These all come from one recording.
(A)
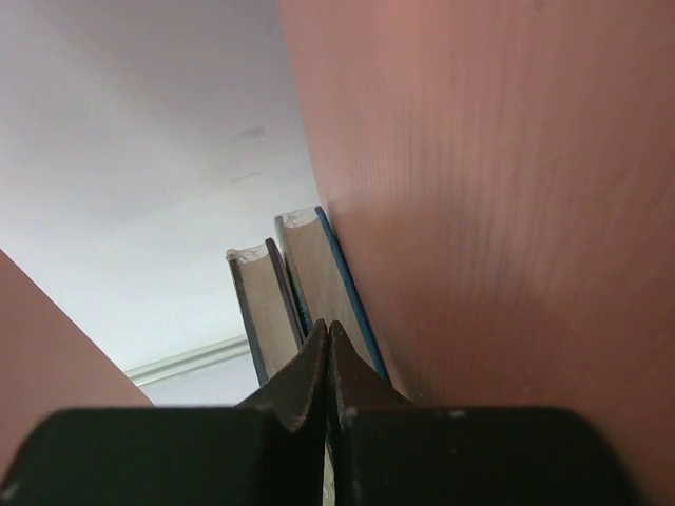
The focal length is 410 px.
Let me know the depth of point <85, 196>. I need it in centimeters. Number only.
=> 35.3
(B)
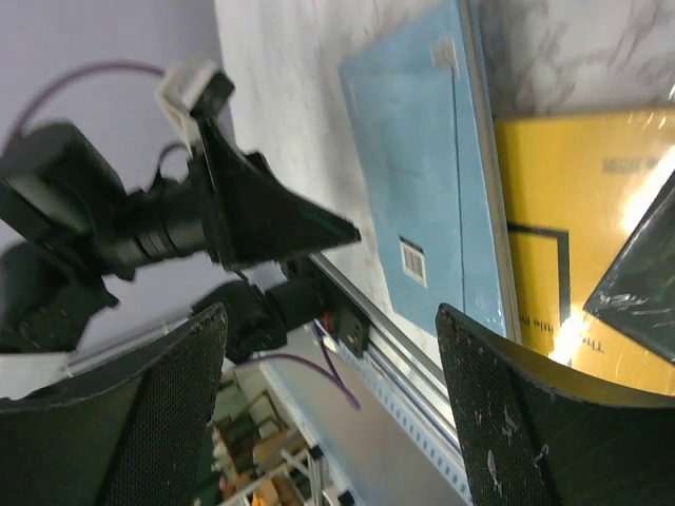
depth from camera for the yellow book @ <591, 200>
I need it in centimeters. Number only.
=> 18.9
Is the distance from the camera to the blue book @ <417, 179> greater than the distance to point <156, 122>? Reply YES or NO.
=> NO.
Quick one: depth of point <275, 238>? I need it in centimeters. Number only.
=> 26.9
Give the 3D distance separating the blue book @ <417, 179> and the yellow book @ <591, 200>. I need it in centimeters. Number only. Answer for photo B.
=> 10.3
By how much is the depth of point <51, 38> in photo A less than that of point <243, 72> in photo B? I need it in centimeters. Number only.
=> 25.1
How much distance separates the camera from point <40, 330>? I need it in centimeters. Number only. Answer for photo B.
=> 29.0
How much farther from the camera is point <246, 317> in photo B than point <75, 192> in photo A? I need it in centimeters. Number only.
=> 9.8
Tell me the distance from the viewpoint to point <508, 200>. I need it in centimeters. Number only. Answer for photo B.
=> 22.7
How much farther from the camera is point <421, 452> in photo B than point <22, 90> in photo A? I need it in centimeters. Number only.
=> 20.2
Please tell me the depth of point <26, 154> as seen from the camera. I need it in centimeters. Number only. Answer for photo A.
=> 30.1
